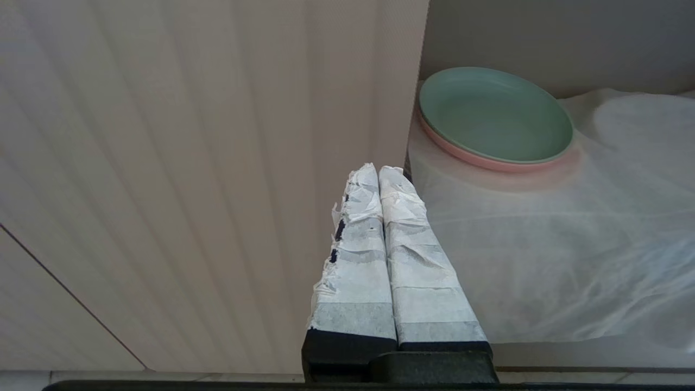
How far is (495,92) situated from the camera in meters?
0.540

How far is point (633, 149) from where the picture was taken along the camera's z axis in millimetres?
464

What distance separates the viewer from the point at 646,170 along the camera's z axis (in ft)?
1.449

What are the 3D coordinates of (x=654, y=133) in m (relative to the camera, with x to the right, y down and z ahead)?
(0.423, -0.093, 0.483)

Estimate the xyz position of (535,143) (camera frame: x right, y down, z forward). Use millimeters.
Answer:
(259, -79, 486)

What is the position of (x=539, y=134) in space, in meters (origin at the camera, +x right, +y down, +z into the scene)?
(0.271, -0.093, 0.497)

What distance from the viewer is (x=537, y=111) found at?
52.4 centimetres

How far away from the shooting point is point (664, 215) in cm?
42.3

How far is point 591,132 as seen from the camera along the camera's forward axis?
49.4 centimetres

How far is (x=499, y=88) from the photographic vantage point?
53.9 cm

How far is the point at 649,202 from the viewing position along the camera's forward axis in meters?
0.428

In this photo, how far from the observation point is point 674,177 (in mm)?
433
